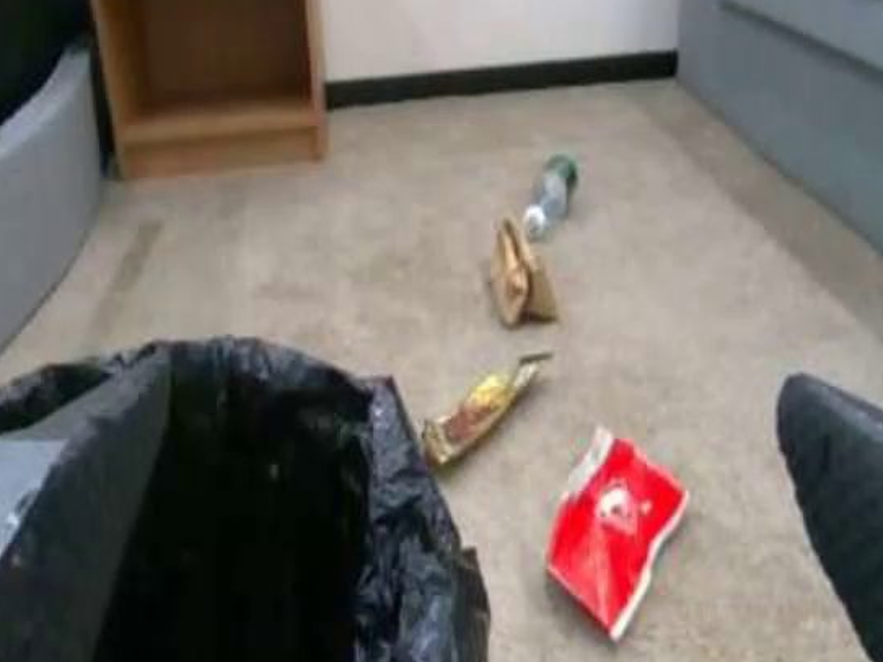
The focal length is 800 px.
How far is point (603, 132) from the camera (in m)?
1.598
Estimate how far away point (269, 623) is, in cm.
38.4
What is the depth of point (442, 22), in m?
1.794
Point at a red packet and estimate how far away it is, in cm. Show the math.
Location: (621, 507)
Edges: (559, 510), (655, 557)
Apparent size = √((655 - 559)² + (557 - 510)²) = 107 px
Actual size ≈ 8.9 cm
Depth = focal length · actual size / apparent size = 800 · 8.9 / 107 = 66.5 cm
